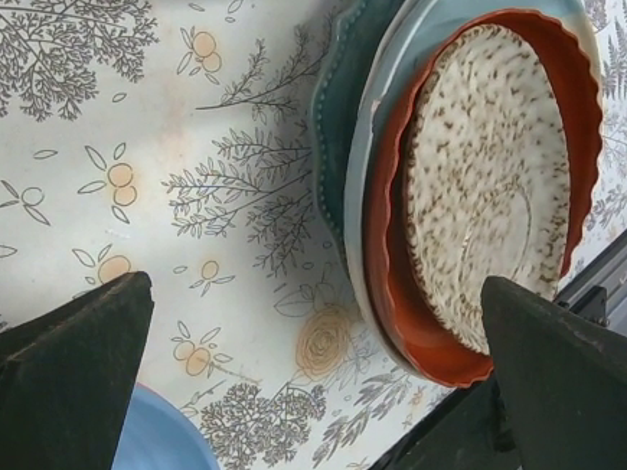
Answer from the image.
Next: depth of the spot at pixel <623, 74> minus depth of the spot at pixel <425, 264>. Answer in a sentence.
The distance from the camera to the spot at pixel <623, 74> exceeds that to the spot at pixel <425, 264> by 26.4cm.

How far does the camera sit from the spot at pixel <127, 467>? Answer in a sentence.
Along the camera's viewing axis, the spot at pixel <127, 467> is 20.2cm out.

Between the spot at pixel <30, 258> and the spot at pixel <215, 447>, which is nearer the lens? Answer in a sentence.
Between the spot at pixel <215, 447> and the spot at pixel <30, 258>, the one that comes first in depth is the spot at pixel <30, 258>.

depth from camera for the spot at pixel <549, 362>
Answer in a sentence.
The image puts the spot at pixel <549, 362> at a depth of 10.6cm.

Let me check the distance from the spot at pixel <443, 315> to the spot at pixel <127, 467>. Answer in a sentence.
The real-world distance between the spot at pixel <443, 315> and the spot at pixel <127, 467> is approximately 13.9cm.

